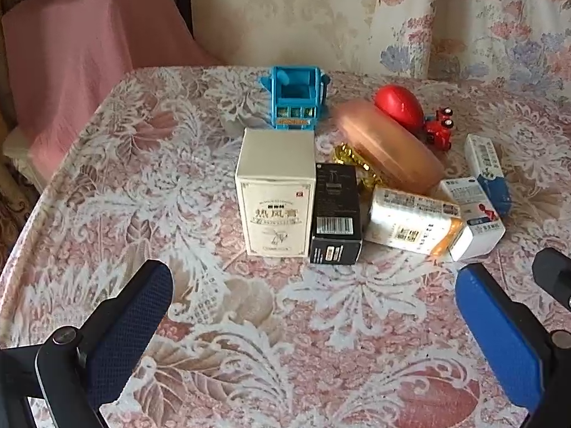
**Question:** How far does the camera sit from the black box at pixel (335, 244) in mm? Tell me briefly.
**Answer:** Estimated at 254 millimetres.

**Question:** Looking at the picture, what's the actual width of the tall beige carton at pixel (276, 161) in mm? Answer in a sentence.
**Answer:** That'd be about 50 millimetres.

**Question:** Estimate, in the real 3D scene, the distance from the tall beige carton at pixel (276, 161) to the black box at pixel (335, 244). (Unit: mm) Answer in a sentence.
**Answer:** That's roughly 80 millimetres.

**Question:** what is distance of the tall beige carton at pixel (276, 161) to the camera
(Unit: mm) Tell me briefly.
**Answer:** Roughly 222 millimetres.

